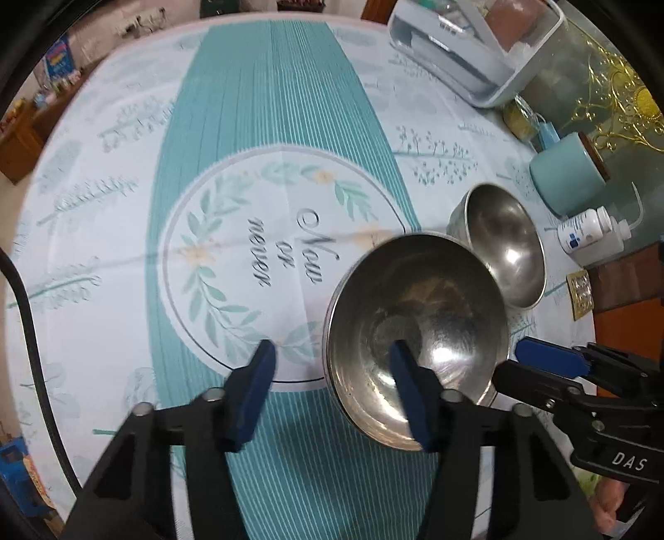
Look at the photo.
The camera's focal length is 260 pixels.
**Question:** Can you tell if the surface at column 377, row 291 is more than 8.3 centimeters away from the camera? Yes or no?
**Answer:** yes

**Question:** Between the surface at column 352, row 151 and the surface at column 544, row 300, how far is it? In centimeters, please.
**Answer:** 28.1

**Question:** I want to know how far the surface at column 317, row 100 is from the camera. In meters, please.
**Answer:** 0.226

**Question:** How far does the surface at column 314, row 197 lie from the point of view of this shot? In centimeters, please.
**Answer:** 19.4

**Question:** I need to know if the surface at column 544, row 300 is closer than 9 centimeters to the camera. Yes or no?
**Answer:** no

